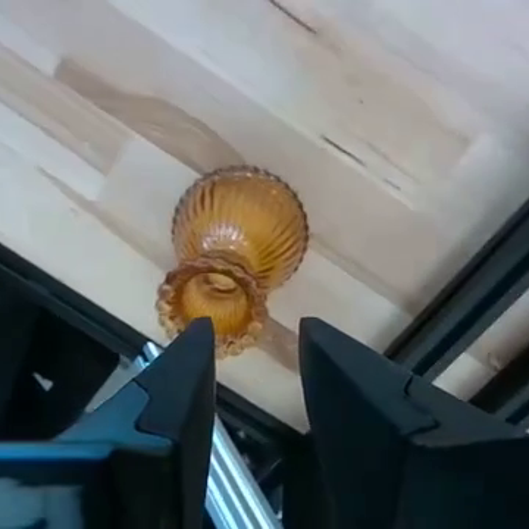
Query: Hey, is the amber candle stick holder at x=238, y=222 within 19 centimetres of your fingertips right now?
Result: Yes
